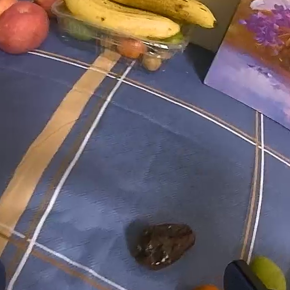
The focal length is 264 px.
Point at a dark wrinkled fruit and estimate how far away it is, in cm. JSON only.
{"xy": [164, 245], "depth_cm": 20.2}
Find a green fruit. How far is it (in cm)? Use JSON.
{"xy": [269, 273], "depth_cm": 20.0}
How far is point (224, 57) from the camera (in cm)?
29.7
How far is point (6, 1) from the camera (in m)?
0.28
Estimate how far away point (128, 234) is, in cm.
22.8
